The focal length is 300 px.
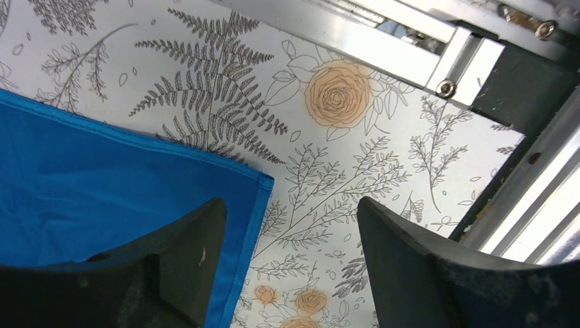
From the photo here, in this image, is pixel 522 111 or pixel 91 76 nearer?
pixel 91 76

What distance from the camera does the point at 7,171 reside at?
20.1 cm

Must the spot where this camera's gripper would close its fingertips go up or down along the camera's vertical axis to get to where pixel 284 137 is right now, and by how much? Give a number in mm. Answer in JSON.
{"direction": "up", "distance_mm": 37}

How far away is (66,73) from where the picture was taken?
17.5 cm

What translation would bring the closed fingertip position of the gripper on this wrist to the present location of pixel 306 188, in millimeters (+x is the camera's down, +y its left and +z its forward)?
(-4, -10, 57)

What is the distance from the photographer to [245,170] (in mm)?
199

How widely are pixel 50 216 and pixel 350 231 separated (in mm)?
223

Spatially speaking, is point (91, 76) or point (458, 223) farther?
point (458, 223)

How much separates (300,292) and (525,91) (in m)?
0.22

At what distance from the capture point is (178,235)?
9.4cm

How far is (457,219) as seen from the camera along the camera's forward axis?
0.22 m

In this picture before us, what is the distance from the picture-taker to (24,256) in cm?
23.3

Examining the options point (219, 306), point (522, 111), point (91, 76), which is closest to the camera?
point (91, 76)

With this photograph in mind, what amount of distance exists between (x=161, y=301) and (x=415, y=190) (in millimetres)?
177

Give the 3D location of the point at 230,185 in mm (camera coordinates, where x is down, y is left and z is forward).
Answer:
(12, 43, 203)

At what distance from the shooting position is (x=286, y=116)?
185mm

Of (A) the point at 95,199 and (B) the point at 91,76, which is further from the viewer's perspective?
(A) the point at 95,199

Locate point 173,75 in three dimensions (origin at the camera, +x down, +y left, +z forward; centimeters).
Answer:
(-5.5, 7.1, 17.5)

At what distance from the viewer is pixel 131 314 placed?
0.212ft

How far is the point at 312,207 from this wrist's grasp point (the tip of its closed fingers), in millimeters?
66

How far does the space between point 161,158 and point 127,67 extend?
0.06m

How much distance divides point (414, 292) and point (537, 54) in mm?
192

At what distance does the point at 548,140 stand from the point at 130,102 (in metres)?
0.27

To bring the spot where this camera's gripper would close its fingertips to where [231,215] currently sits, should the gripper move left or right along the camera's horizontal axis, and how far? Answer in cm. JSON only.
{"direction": "left", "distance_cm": 4.3}

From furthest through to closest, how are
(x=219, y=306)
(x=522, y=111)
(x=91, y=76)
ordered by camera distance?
1. (x=219, y=306)
2. (x=522, y=111)
3. (x=91, y=76)

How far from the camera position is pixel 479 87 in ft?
0.63

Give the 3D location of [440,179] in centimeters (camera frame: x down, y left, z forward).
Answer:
(0.8, -10.1, 20.3)
